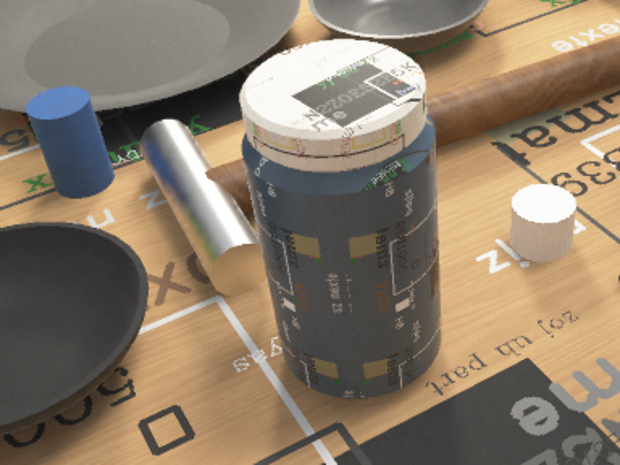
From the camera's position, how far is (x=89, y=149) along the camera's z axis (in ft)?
1.464

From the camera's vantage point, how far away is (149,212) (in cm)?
44.4

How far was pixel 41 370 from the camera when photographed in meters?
0.365

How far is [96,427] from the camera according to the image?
34.4 centimetres

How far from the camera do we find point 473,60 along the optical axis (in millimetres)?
522

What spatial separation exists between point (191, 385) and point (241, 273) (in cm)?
5.4

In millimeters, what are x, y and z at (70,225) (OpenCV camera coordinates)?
(-102, -3, 397)

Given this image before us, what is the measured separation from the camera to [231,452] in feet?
1.072

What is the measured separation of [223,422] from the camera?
1.109 feet

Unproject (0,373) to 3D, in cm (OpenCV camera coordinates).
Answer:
(-12.1, 5.6, 36.6)

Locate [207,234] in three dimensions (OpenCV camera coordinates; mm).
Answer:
(-43, 1, 386)

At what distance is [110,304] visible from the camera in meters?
0.382

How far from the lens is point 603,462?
11.92 inches

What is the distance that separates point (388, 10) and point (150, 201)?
0.215 meters
